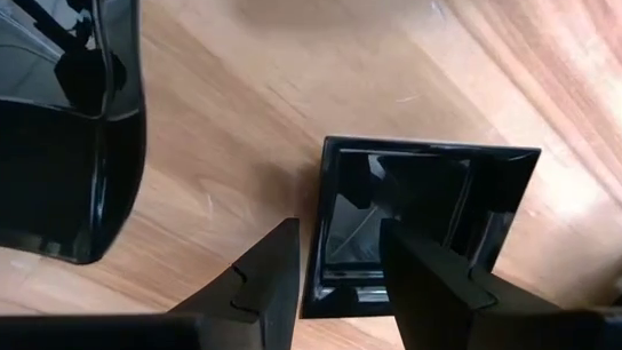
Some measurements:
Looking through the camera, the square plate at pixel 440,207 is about 127 millimeters away.
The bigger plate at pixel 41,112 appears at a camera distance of 91 millimeters.
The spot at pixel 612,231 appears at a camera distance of 148 millimeters.
